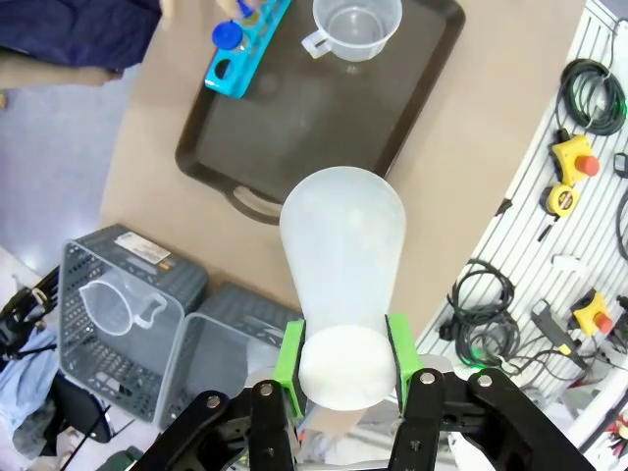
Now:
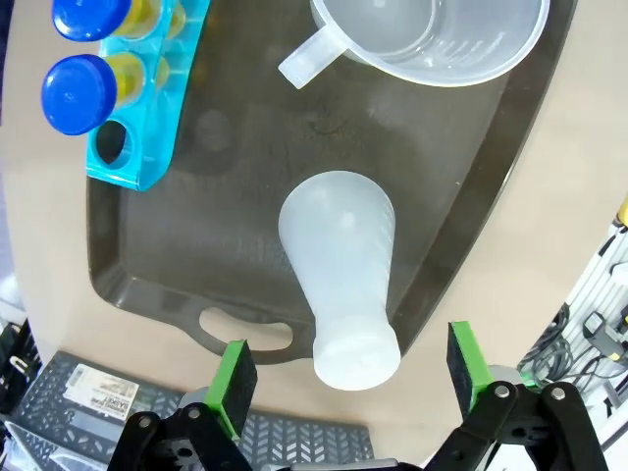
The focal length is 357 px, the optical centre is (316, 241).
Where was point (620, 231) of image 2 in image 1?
[554, 219]
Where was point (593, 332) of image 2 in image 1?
[538, 314]
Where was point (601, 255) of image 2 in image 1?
[539, 241]
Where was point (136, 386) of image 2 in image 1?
[169, 252]
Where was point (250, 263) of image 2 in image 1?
[272, 159]
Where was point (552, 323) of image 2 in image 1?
[499, 300]
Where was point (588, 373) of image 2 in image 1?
[539, 361]
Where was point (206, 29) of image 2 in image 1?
[274, 35]
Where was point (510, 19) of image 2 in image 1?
[391, 27]
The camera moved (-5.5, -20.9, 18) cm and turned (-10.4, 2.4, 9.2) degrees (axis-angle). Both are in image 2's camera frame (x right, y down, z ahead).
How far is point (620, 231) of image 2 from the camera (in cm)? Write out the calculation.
In image 1: (554, 219)
Lens distortion: too large to triangulate
Depth by eye ≈ 41.7 cm
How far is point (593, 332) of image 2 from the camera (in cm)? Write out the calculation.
In image 1: (538, 314)
Lens distortion: too large to triangulate
Depth by eye ≈ 50.5 cm
